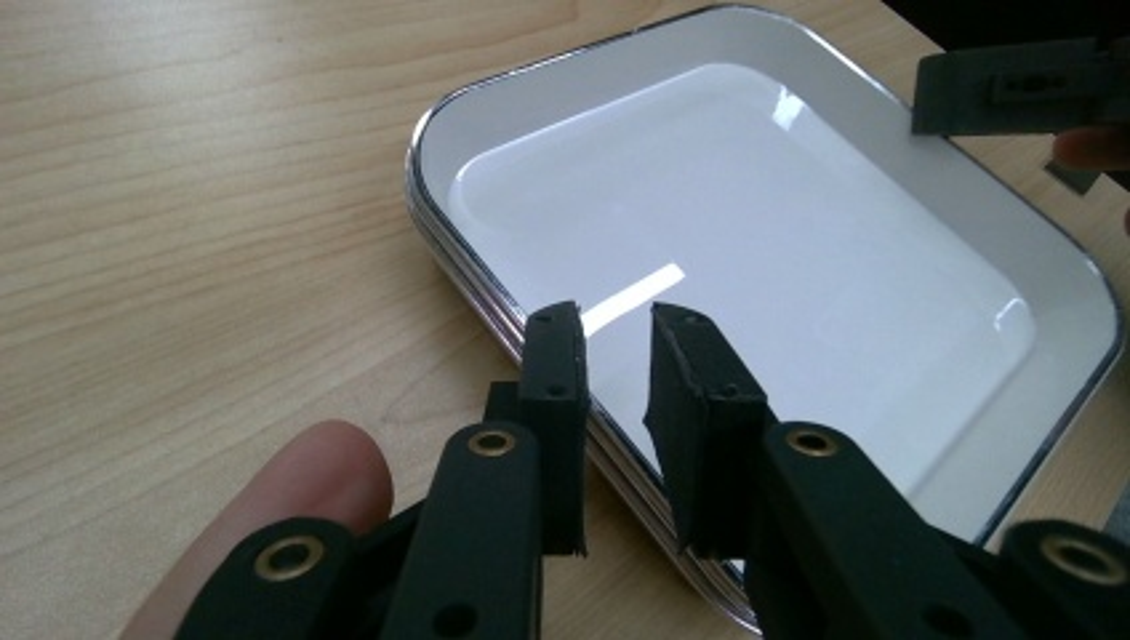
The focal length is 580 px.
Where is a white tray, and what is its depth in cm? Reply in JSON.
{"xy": [688, 166], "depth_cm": 19.0}
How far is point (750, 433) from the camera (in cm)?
7.3
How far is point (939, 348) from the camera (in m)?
0.180
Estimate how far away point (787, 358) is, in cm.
16.6
